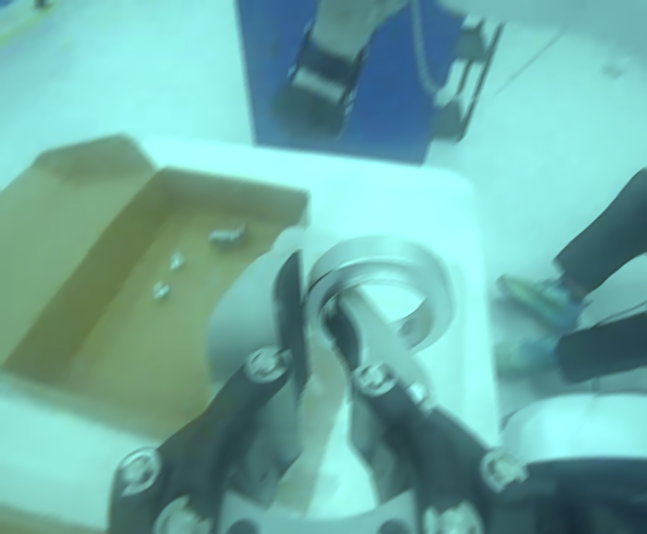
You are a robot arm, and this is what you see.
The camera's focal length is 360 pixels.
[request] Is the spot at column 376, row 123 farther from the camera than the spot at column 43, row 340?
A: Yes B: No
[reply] A
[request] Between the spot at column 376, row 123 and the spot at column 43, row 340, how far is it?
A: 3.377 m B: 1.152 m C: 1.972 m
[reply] B
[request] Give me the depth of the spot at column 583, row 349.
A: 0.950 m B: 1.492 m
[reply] A
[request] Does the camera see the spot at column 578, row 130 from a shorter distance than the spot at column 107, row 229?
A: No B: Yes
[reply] A
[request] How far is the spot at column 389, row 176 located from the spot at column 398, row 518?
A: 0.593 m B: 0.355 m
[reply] A
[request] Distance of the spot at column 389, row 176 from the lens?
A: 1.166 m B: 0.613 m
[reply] B
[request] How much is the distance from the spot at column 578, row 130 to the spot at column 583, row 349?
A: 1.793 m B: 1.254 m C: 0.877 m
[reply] A
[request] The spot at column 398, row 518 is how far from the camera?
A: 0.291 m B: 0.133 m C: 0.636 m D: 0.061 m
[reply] D
